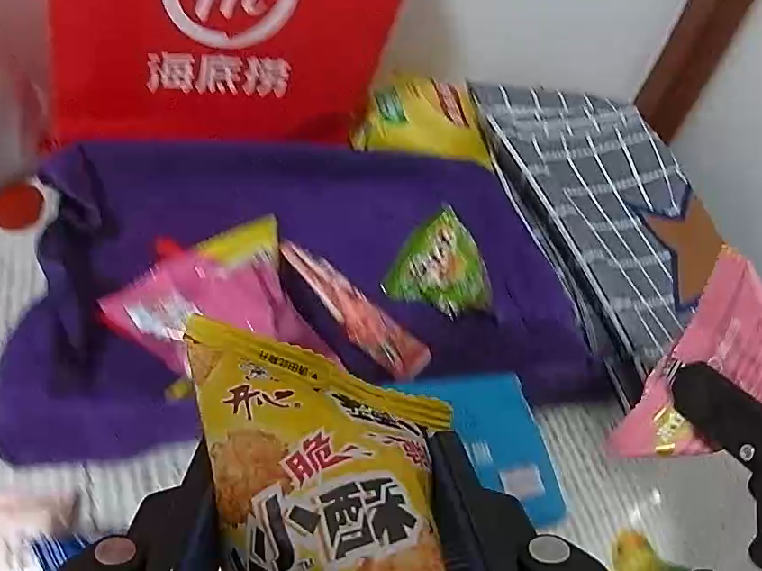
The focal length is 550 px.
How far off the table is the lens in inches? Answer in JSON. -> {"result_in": 10.8}
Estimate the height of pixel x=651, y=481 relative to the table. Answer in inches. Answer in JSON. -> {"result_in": 0.0}
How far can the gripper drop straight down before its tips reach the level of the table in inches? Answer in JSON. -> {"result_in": 6.0}
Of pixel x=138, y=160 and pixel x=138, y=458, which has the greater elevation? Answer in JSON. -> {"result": "pixel x=138, y=160"}
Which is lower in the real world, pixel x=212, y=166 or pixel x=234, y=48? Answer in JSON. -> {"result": "pixel x=212, y=166"}
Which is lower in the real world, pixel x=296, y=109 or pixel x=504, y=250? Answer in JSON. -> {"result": "pixel x=504, y=250"}
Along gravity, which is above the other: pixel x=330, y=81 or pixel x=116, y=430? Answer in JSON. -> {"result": "pixel x=330, y=81"}
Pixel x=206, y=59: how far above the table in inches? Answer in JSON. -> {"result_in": 4.0}
